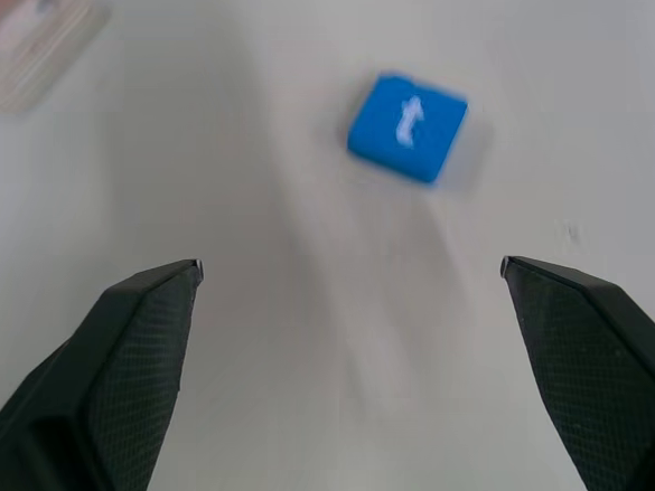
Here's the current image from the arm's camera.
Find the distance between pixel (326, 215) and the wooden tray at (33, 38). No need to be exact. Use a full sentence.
Taking depth into account, pixel (326, 215) and the wooden tray at (33, 38) are 6 inches apart.
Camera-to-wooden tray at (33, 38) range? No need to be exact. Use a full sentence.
From the lens, the wooden tray at (33, 38) is about 8 inches away.
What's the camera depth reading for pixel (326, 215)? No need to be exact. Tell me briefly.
From the lens, pixel (326, 215) is about 6 inches away.
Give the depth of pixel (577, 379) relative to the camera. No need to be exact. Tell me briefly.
By my estimate, pixel (577, 379) is 3 inches from the camera.
